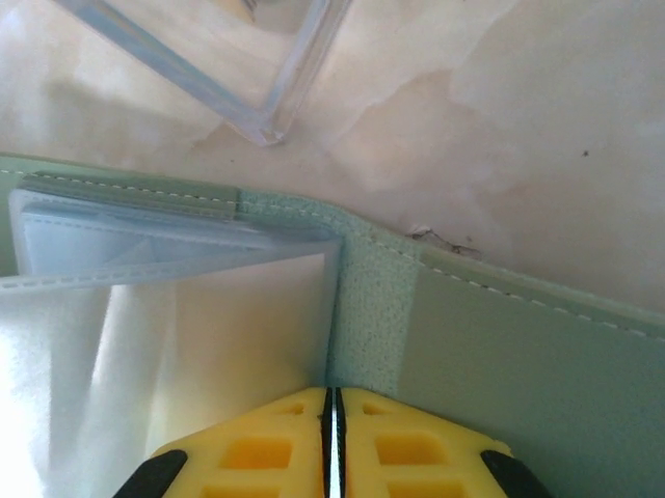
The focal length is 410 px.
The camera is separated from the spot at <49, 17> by 100 mm.
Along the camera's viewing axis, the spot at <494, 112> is 68 mm out.
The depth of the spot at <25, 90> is 111 mm.
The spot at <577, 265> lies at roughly 70 mm from the camera.
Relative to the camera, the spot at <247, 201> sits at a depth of 88 mm.
